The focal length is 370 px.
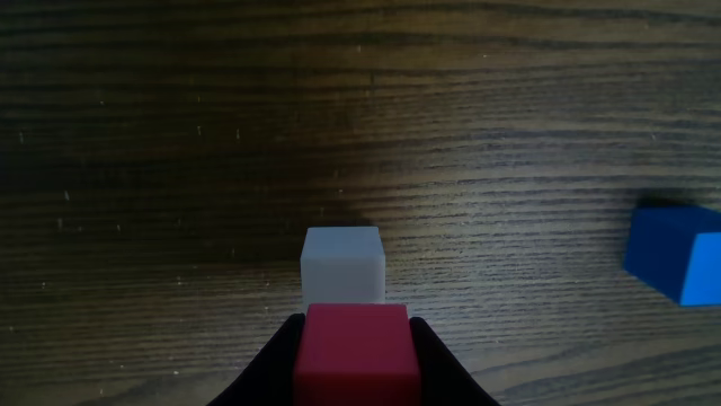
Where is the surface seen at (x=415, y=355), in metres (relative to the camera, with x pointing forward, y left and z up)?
(0.073, -0.013, -0.031)

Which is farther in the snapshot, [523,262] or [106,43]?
[523,262]

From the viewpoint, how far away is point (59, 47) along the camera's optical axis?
116 mm

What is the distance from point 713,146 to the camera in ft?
0.433

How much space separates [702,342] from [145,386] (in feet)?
0.775

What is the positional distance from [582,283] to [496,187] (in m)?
0.056

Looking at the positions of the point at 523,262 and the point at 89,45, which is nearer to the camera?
the point at 89,45

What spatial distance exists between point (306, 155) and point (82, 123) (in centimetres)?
7.6

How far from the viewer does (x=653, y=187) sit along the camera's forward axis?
13.6 cm

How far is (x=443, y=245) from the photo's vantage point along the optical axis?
139 millimetres

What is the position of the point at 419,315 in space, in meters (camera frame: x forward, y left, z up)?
(0.146, -0.027, -0.045)

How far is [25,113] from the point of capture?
0.397 feet

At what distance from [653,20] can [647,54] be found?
10mm

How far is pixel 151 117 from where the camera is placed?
12.3 centimetres

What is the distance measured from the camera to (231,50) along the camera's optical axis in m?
0.118

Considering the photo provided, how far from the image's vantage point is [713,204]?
0.453ft

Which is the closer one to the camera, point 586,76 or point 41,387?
point 586,76

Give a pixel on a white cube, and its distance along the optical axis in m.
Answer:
(343, 263), 0.109 m

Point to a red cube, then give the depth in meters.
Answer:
(357,352), 0.074 meters
